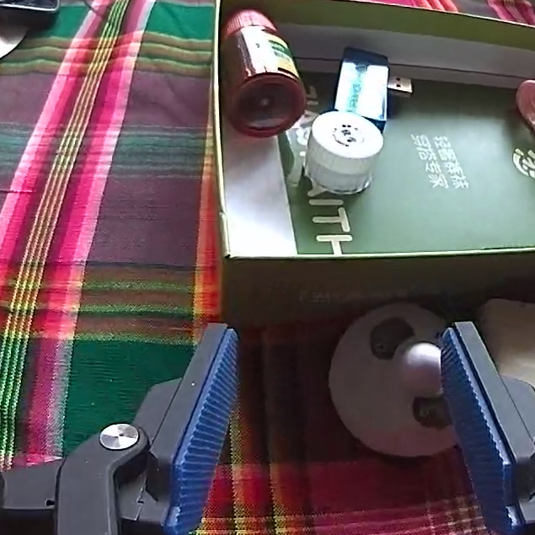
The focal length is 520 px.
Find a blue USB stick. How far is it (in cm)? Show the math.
Position in the image: (364, 83)
Edge pixels: (337, 81), (387, 94)
Apparent size = √((387 - 337)² + (94 - 81)²) = 52 px
Physical size ≈ 2.2 cm
Distance = focal length × physical size / apparent size = 520 × 2.2 / 52 = 22.0 cm
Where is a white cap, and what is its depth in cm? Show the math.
Position in the image: (343, 151)
Edge pixels: (338, 195), (348, 112)
Apparent size = √((348 - 338)² + (195 - 112)²) = 84 px
Physical size ≈ 3.2 cm
Distance = focal length × physical size / apparent size = 520 × 3.2 / 84 = 19.8 cm
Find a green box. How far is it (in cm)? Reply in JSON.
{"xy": [473, 269], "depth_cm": 14.5}
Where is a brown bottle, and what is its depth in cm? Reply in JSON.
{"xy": [259, 66], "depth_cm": 18.5}
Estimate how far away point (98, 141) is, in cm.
19.0
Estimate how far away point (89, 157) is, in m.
0.183
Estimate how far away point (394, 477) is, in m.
0.129
